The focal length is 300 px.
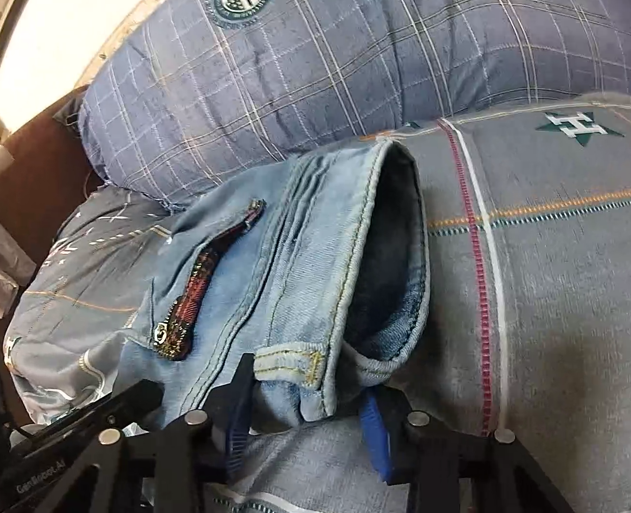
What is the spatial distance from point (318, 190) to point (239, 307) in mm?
81

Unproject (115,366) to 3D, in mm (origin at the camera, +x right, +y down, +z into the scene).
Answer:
(-256, 137, 297)

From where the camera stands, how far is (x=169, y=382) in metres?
0.152

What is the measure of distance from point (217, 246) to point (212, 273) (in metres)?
0.019

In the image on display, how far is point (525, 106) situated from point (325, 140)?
1.046 feet

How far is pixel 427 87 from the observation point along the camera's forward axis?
0.366 metres

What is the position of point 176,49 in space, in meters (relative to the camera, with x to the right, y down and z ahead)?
(-0.256, -0.404, 0.421)

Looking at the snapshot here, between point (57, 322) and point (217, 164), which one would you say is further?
point (217, 164)

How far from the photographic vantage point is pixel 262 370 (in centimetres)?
10.2

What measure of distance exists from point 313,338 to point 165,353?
115 millimetres

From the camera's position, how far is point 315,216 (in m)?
0.155

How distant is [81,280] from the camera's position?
42.4 centimetres

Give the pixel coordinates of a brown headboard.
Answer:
(33, 193)

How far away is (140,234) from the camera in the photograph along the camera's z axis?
524mm

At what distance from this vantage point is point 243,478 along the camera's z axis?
0.497ft

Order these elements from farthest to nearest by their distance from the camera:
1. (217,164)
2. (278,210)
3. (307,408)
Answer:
(217,164) → (278,210) → (307,408)

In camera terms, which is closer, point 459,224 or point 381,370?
point 381,370

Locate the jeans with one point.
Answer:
(298, 271)

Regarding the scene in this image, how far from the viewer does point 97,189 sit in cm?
65.1
